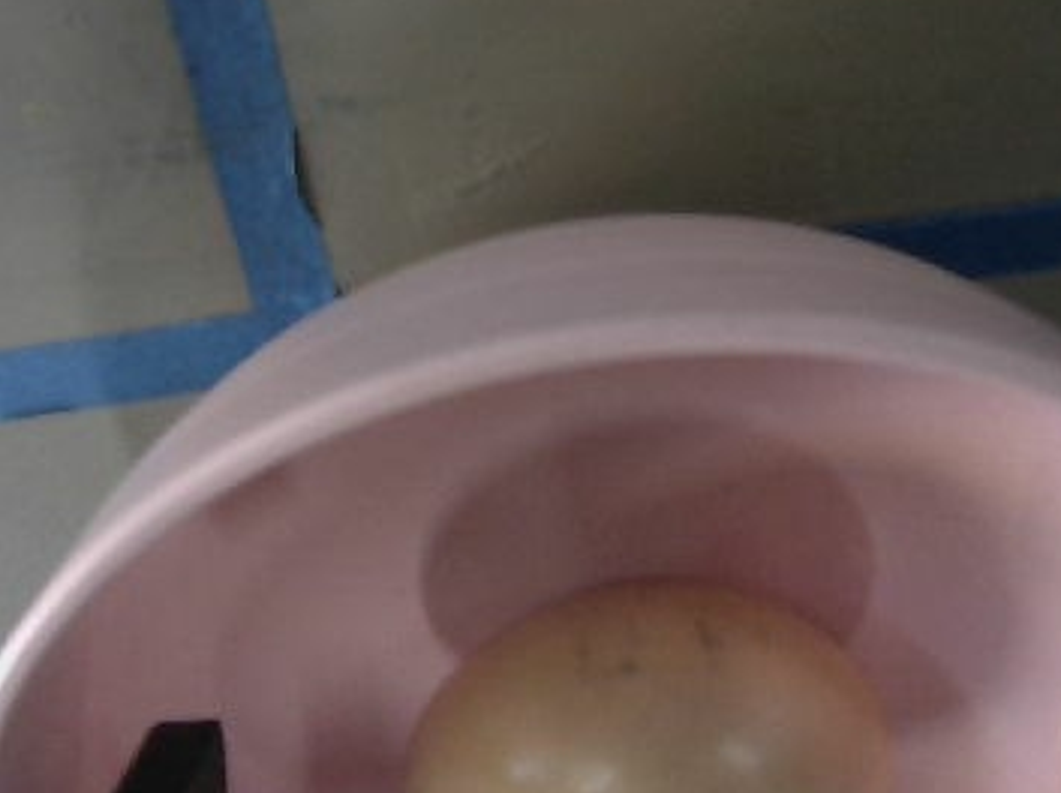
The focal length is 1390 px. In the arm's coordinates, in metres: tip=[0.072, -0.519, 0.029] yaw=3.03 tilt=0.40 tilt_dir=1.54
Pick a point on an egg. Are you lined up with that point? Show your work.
Egg: pixel (650, 773)
Spot straight below the gripper: (641, 749)
Offset right in the picture ≈ 0.001 m
Offset up in the picture ≈ 0.004 m
Picture right, in the arm's axes = (cos(yaw), sin(yaw)) = (cos(3.03), sin(3.03)) = (-0.994, 0.111)
Picture up, in the arm's axes = (-sin(yaw), cos(yaw)) = (-0.111, -0.994)
Move = offset right × picture right + offset up × picture up = 0.001 × (-0.994, 0.111) + 0.004 × (-0.111, -0.994) = (-0.001, -0.004) m
Goal = tip + move = (0.072, -0.519) + (-0.001, -0.004) = (0.071, -0.523) m
Length of the move = √((-0.001)² + (-0.004)²) = 0.004 m
Lined up (within 0.02 m)? 0.004 < 0.02, so yes
